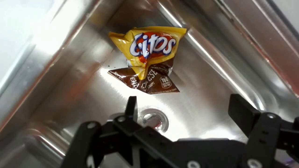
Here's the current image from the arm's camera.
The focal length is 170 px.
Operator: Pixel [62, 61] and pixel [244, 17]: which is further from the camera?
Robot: Pixel [62, 61] is more distant.
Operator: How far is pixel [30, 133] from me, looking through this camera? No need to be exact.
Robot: Pixel [30, 133] sits about 317 millimeters away.
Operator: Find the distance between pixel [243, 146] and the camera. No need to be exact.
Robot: It's about 90 millimeters away.
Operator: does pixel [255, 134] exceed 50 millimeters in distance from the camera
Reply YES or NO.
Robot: YES
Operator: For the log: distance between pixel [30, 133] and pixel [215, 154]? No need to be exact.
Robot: 349 millimeters or so.
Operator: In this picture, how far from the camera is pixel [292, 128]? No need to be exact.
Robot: 111 millimeters.
